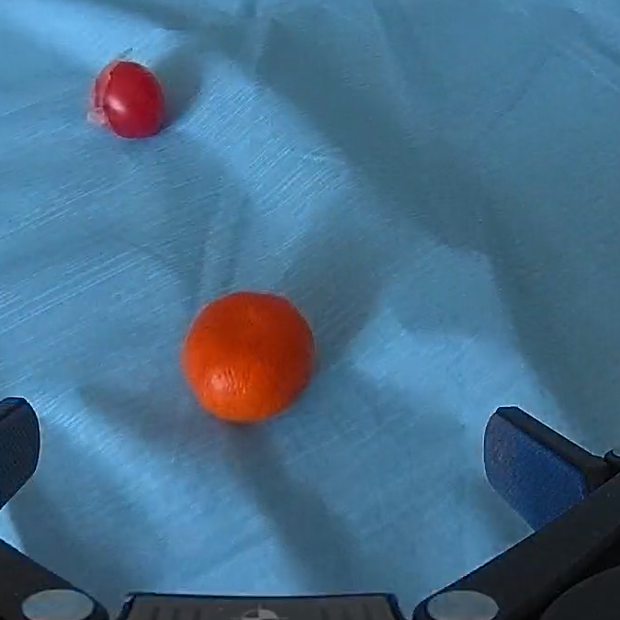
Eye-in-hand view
A grasp on the red fruit seen at (128, 97) requires a jaw opening of about one inch.
The depth of the bright bare orange seen at (250, 346) is seven inches.
